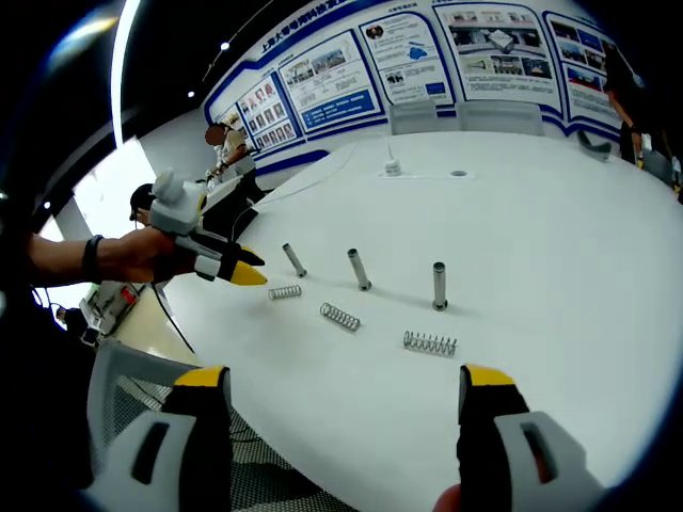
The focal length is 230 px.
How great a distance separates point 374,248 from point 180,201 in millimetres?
281

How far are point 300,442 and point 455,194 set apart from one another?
46.0 cm

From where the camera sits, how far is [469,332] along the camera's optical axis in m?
0.191

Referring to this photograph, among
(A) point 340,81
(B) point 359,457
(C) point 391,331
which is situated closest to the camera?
(B) point 359,457

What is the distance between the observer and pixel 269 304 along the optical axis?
0.322 m

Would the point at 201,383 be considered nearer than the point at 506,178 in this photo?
Yes

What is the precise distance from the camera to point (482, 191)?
0.369 m

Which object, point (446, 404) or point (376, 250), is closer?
point (446, 404)

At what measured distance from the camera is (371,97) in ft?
6.018

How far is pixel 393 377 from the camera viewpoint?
186 mm

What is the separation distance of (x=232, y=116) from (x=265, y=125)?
3.099 ft

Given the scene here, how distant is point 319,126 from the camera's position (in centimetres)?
241.4

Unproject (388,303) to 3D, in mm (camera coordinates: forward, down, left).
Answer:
(254, 46, -50)

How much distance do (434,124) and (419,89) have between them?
440mm

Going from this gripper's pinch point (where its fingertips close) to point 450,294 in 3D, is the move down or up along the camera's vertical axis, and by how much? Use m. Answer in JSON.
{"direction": "up", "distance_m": 0.027}

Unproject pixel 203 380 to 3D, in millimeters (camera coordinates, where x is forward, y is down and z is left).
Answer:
(80, 55, 67)

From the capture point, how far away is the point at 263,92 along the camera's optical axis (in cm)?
233.8

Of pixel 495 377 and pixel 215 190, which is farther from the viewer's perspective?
pixel 215 190

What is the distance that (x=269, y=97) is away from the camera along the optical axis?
7.771ft

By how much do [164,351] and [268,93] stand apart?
332.4 centimetres

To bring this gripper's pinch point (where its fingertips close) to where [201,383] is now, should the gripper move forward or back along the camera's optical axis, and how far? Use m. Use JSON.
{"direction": "back", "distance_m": 0.049}

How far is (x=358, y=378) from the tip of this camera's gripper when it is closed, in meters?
0.086

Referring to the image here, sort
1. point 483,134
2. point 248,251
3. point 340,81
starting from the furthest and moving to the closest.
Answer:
point 340,81 → point 483,134 → point 248,251

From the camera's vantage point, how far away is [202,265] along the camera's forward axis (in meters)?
0.228

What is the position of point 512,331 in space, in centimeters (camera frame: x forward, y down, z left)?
(17.0, 6.6, -16.5)

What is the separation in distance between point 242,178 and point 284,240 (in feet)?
6.994

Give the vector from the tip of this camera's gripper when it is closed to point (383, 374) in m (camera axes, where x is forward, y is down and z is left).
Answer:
(0.065, 0.042, -0.031)
